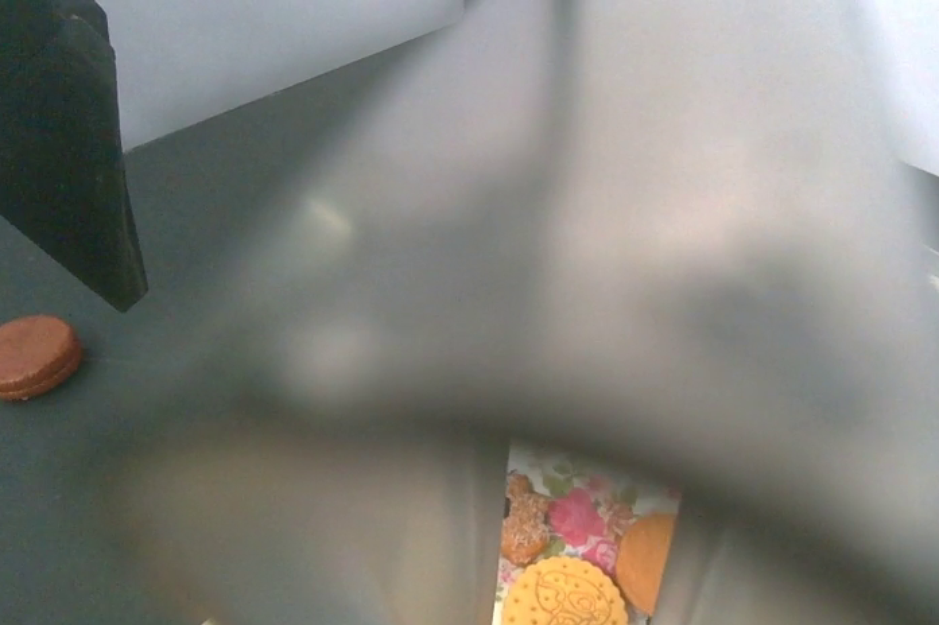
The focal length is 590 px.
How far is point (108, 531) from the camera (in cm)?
24.4
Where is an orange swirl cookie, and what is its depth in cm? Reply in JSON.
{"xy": [563, 606], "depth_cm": 22.1}
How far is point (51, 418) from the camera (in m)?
0.28
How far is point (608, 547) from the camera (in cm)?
24.4
